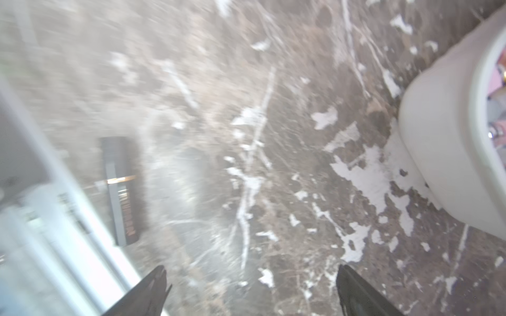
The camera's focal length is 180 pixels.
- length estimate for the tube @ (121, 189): 83 mm
